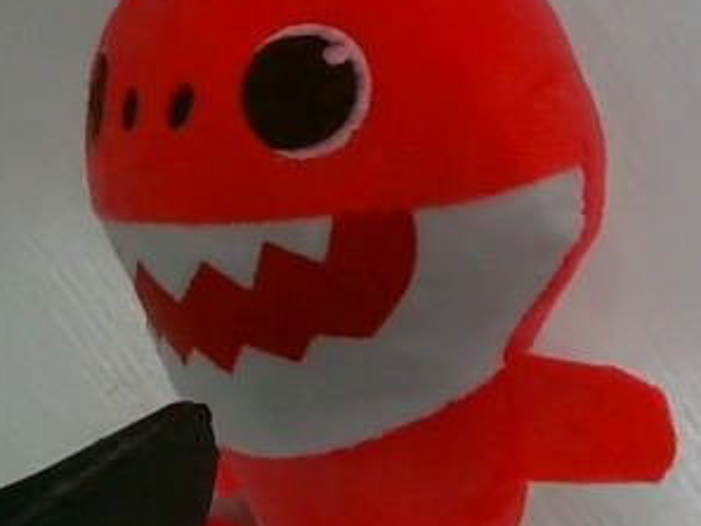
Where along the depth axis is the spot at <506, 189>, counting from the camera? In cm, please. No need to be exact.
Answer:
16
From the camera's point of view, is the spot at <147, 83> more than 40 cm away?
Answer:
no
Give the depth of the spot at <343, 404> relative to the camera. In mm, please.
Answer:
177
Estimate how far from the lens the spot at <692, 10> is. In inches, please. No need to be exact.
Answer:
10
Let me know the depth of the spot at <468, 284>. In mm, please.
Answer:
168
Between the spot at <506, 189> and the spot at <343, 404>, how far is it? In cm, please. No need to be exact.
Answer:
5
